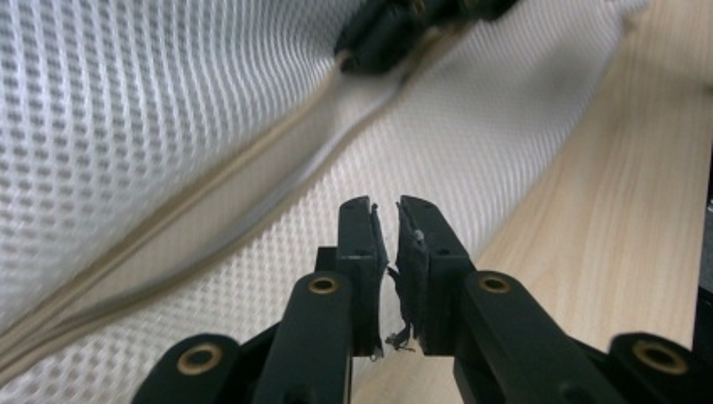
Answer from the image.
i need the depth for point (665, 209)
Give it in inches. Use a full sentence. The distance from the camera to point (665, 209) is 6.9 inches.
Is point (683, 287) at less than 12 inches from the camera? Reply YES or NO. YES
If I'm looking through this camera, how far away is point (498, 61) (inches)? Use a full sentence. Point (498, 61) lies at roughly 7.7 inches from the camera.
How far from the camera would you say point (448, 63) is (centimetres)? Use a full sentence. Along the camera's viewing axis, point (448, 63) is 19.0 centimetres out.
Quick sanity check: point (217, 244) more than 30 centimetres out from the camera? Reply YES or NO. NO
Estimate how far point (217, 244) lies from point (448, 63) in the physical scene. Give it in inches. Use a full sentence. Measured in 3D, the distance from point (448, 63) to point (217, 244) is 5.7 inches.
